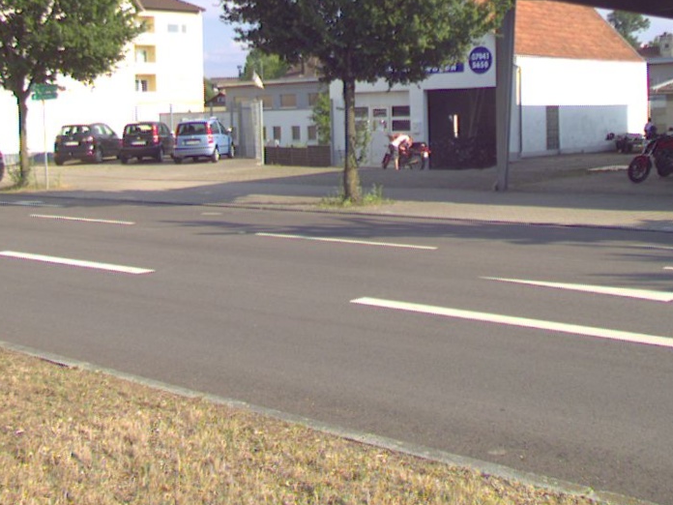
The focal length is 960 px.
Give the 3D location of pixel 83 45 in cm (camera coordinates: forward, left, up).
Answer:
(2429, 652, 515)

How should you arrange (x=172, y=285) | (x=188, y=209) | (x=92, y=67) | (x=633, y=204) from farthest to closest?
(x=92, y=67), (x=188, y=209), (x=633, y=204), (x=172, y=285)

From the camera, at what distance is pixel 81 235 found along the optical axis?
49.0ft

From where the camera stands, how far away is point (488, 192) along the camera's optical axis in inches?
836

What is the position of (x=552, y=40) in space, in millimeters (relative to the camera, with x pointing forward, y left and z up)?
(35310, -8013, 7633)

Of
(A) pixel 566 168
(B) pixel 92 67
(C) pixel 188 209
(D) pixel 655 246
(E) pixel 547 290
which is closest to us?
(E) pixel 547 290

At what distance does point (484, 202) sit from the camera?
62.6ft

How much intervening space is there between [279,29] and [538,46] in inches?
662

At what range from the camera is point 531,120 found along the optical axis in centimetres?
3242

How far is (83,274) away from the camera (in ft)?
35.4

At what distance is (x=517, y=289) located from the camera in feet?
30.1

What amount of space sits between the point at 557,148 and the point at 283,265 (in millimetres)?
24750

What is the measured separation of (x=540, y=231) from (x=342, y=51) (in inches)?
249

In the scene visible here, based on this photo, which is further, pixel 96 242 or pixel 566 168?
pixel 566 168

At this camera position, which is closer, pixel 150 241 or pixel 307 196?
pixel 150 241

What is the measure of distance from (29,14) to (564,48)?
64.4 feet

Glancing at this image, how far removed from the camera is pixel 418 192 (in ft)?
72.7

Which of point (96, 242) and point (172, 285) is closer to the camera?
point (172, 285)

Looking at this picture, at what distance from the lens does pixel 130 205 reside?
72.2 feet

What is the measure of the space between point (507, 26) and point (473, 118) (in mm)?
16096

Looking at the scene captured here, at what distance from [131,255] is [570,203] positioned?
9.27 metres

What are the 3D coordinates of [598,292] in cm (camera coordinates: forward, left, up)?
(888, -235, -34)

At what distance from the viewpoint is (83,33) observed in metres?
24.5
